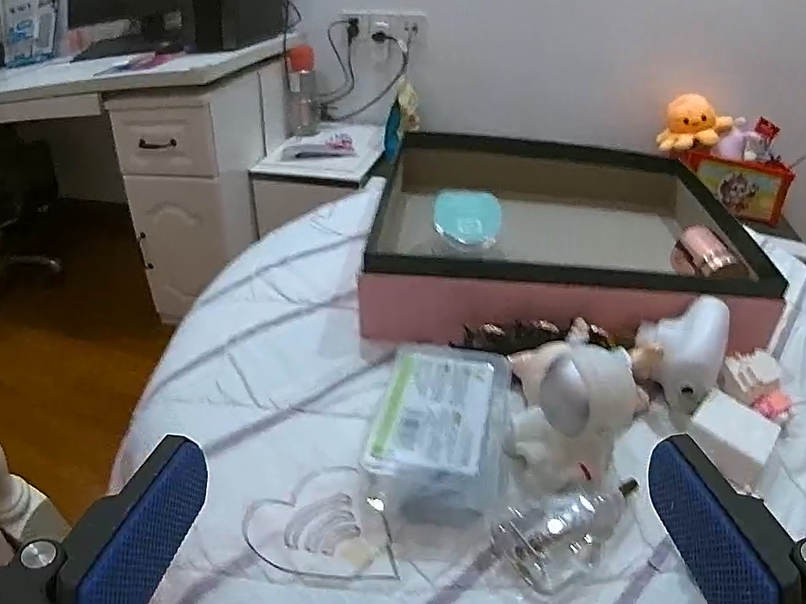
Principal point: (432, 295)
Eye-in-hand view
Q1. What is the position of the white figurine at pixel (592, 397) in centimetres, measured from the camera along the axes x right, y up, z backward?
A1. (7.1, -4.7, -21.3)

